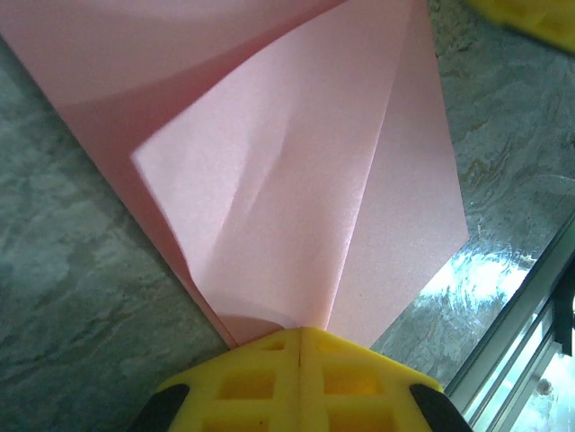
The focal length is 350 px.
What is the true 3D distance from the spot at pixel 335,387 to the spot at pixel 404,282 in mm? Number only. 55
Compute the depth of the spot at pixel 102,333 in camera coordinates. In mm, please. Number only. 64
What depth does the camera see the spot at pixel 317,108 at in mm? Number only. 81
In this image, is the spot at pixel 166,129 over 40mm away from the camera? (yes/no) yes
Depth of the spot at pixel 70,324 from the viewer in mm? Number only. 60
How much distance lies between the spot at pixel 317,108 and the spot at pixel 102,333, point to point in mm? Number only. 64
